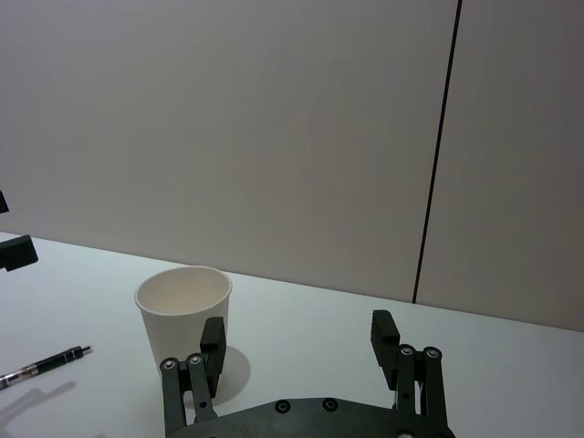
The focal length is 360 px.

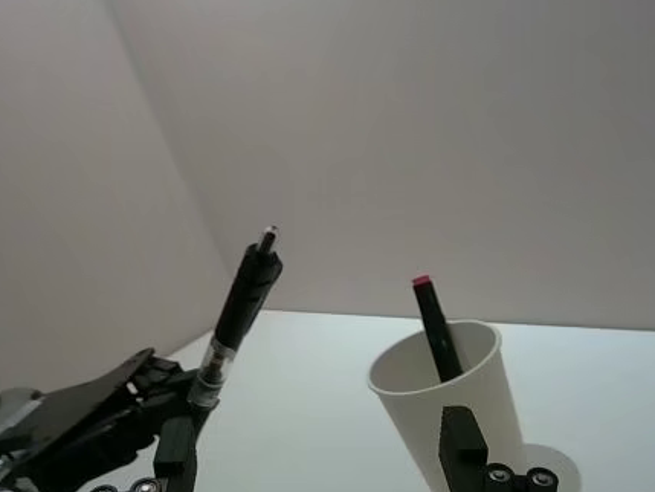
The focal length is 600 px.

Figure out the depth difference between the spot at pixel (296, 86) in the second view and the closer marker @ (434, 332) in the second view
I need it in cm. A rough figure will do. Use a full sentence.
Along the viewing axis, the spot at pixel (296, 86) in the second view lies beyond the marker @ (434, 332) in the second view by 32 centimetres.
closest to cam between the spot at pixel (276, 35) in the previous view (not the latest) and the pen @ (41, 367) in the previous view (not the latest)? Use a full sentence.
From the camera's viewpoint, the closer of the spot at pixel (276, 35) in the previous view (not the latest) and the pen @ (41, 367) in the previous view (not the latest) is the pen @ (41, 367) in the previous view (not the latest).
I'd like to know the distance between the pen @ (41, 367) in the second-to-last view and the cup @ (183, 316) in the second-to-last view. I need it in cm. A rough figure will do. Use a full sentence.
In the real scene, the pen @ (41, 367) in the second-to-last view and the cup @ (183, 316) in the second-to-last view are separated by 21 centimetres, point to point.
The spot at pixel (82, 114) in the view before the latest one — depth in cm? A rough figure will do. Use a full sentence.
Relative to the camera, the spot at pixel (82, 114) in the view before the latest one sits at a depth of 59 centimetres.
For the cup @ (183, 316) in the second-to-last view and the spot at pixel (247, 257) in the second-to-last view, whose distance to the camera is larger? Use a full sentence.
Checking the cup @ (183, 316) in the second-to-last view against the spot at pixel (247, 257) in the second-to-last view, the farther from the camera turns out to be the spot at pixel (247, 257) in the second-to-last view.
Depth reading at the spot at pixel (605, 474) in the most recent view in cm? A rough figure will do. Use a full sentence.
From the look of it, the spot at pixel (605, 474) in the most recent view is 40 centimetres from the camera.
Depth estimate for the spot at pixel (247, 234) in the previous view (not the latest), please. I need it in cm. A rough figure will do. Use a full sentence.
Seen from the camera, the spot at pixel (247, 234) in the previous view (not the latest) lies at a depth of 59 centimetres.
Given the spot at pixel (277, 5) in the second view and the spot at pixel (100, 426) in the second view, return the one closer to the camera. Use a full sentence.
Checking the spot at pixel (277, 5) in the second view against the spot at pixel (100, 426) in the second view, the one with less depth is the spot at pixel (100, 426) in the second view.
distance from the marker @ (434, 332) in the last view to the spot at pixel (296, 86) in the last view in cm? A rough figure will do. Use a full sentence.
The distance separating the marker @ (434, 332) in the last view and the spot at pixel (296, 86) in the last view is roughly 42 centimetres.
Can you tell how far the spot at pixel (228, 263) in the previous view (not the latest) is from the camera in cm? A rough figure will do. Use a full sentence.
The z-distance from the camera to the spot at pixel (228, 263) in the previous view (not the latest) is 61 centimetres.
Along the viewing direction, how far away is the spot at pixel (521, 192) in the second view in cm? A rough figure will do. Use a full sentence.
Measured from the camera, the spot at pixel (521, 192) in the second view is 58 centimetres away.
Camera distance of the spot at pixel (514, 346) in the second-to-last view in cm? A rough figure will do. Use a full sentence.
The spot at pixel (514, 346) in the second-to-last view appears at a camera distance of 46 centimetres.
